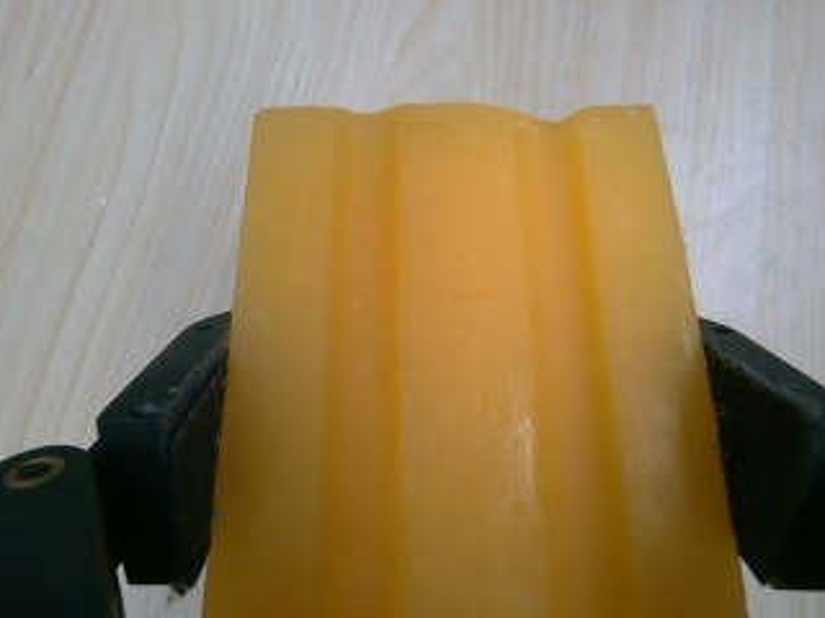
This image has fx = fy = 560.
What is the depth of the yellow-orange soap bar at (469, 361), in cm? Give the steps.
Actual span ≈ 6.7 cm
Endpoints: (230, 361), (702, 361)
Span in pixels = 702 - 230 = 472 px
Depth = focal length * actual span / span in pixels = 560 * 6.7 / 472 = 7.9 cm
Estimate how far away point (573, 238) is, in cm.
8.4
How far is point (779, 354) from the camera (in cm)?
20.1
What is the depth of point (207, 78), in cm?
24.6
